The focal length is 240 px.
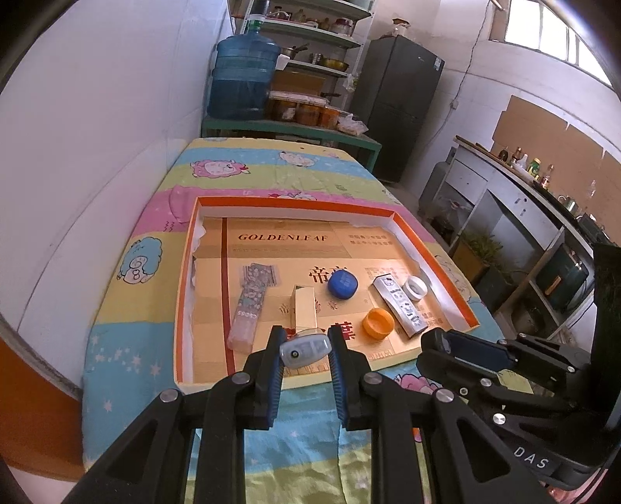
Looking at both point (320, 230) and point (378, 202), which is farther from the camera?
point (378, 202)

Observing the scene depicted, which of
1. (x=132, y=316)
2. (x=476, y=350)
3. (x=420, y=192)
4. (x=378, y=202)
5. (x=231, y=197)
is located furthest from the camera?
(x=420, y=192)

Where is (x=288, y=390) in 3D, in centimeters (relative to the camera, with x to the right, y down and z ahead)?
(-1.5, 9.0, 16.3)

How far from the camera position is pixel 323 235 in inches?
12.36

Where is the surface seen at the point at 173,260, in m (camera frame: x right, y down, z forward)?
(-0.143, -0.011, 0.226)

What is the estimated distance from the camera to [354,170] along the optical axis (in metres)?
0.587

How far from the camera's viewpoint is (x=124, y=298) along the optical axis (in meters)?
0.177

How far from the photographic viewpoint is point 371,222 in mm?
361

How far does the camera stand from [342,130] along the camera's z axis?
3.138ft

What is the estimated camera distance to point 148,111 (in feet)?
0.776

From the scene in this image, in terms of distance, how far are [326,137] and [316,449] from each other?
41.53 inches

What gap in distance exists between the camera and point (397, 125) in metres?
1.735

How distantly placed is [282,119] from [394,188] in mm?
1632

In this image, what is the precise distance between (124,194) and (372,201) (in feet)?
1.413

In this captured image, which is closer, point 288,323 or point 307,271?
point 288,323

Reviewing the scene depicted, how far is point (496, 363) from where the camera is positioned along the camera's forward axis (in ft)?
0.379

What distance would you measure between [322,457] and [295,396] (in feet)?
0.174
